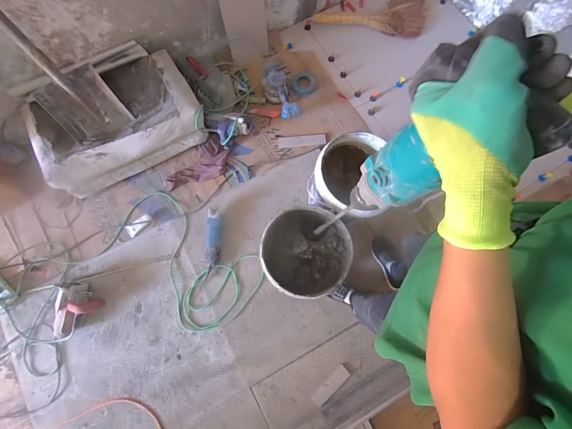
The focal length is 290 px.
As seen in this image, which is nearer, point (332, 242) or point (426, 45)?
point (332, 242)

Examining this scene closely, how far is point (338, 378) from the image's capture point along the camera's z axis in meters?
1.132

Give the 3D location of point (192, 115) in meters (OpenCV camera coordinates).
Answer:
(-0.375, -0.396, 1.128)

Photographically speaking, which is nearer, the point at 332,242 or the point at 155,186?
the point at 332,242

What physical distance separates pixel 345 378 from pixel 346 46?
1584 millimetres

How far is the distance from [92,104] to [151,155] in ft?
0.864

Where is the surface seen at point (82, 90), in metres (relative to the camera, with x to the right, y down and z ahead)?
(-0.722, -0.441, 0.993)

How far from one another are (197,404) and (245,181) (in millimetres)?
917

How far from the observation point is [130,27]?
1059mm

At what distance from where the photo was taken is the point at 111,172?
1.160 m

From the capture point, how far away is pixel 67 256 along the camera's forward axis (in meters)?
1.162

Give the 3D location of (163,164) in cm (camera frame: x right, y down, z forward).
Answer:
(-56.1, -22.8, 129.2)

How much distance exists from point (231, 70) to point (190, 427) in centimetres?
153.9

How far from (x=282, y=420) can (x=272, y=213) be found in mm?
806

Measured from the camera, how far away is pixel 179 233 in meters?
1.239

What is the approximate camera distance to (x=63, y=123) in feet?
3.292

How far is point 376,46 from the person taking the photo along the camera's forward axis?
1526 mm

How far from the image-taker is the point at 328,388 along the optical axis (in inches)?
43.93

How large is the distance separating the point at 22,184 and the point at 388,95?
1.694 metres

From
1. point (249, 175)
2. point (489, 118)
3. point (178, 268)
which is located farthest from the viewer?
point (249, 175)

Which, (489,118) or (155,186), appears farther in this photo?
(155,186)

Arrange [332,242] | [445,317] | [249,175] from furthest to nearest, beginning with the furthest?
[249,175]
[332,242]
[445,317]

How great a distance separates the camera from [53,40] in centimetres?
94.6
